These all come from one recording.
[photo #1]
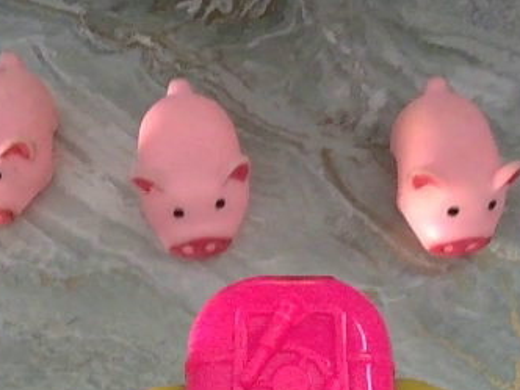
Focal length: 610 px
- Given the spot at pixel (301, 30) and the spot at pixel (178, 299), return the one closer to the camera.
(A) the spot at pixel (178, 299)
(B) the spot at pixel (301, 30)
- (A)
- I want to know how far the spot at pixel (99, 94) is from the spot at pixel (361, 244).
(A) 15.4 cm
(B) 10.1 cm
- (B)
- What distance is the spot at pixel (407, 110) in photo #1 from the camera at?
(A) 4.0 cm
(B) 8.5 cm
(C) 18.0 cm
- (C)
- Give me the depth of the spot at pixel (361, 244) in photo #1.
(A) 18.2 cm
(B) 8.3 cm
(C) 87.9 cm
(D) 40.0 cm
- (A)
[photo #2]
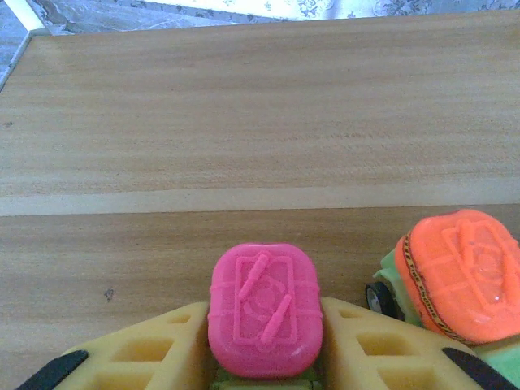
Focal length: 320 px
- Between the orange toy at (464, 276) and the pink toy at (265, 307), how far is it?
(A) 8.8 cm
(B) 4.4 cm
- (B)
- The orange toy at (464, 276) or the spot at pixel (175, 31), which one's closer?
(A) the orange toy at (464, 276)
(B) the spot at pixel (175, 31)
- (A)
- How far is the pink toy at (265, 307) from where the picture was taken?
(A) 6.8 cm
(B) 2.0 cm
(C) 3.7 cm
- (A)
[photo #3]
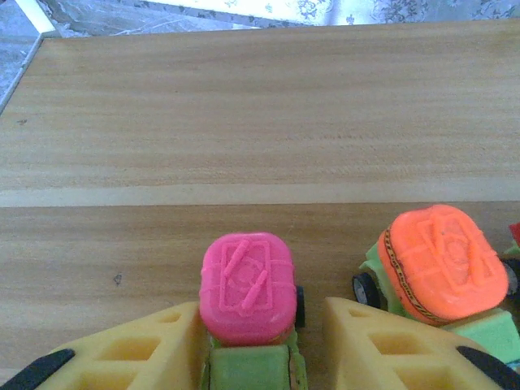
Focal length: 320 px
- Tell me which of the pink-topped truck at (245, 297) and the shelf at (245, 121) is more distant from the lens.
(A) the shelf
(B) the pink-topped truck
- (A)
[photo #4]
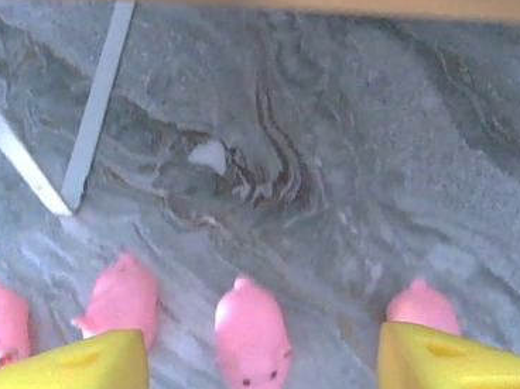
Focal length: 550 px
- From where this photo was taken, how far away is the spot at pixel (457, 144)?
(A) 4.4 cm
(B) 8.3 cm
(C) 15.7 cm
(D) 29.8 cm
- (D)
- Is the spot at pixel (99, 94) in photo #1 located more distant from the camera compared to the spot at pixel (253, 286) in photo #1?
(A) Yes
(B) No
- (A)
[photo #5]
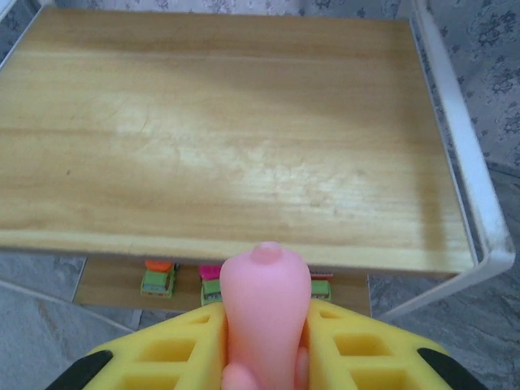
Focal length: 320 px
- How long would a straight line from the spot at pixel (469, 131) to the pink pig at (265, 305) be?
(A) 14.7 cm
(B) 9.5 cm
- (A)
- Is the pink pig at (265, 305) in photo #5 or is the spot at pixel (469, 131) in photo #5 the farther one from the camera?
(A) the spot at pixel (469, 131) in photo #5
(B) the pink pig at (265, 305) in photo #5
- (A)
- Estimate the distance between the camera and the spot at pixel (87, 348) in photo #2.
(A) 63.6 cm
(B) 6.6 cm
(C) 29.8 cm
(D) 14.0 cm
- (B)
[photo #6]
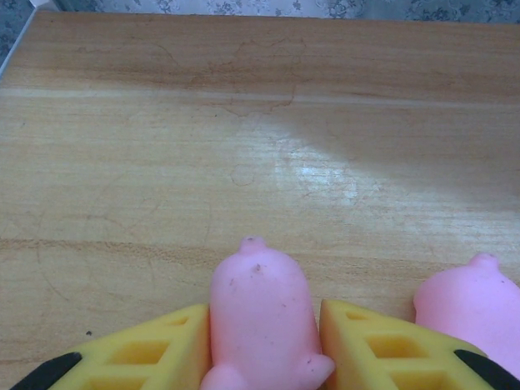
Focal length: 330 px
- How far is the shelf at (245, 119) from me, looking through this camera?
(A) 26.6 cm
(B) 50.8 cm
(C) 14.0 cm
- (C)
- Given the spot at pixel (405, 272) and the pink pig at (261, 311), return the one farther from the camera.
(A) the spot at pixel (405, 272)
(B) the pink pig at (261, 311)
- (A)
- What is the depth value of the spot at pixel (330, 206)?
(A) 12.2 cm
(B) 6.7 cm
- (A)
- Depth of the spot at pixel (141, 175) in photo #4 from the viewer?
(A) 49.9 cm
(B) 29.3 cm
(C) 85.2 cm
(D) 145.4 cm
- (B)
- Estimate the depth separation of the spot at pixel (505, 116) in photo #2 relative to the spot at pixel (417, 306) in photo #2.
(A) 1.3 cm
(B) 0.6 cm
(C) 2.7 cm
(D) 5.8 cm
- (D)
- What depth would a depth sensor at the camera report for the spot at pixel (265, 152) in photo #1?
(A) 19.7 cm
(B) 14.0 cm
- (A)
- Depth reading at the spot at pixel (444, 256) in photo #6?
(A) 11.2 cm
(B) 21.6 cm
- (A)
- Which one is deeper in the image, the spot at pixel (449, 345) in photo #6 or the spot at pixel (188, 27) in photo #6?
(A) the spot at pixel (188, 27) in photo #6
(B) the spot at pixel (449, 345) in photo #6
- (A)
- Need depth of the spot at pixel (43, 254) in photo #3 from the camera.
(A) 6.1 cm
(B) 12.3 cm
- (B)
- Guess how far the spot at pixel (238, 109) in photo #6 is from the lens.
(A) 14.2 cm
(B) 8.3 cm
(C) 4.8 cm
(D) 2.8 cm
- (A)
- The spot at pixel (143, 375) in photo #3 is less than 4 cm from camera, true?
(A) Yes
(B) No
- (B)
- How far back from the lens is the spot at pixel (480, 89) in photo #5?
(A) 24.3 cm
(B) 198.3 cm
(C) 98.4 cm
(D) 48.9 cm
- (D)
